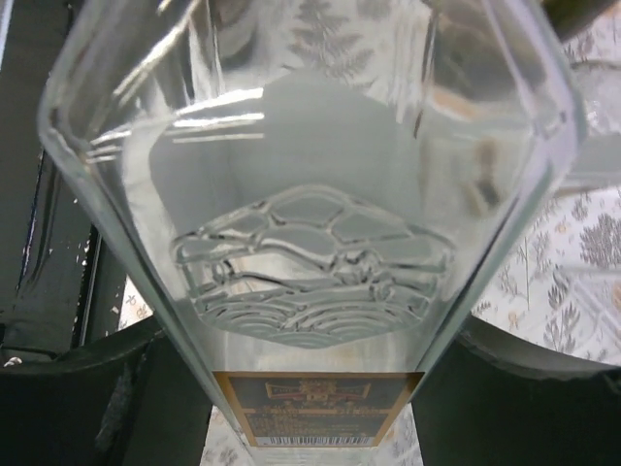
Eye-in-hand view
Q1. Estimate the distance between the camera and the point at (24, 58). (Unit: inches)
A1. 15.4 in

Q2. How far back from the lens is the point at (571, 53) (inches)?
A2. 16.1 in

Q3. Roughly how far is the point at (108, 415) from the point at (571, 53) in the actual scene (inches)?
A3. 20.4 in

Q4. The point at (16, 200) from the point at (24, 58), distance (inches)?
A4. 5.8 in

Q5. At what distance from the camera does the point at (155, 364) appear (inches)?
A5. 3.2 in

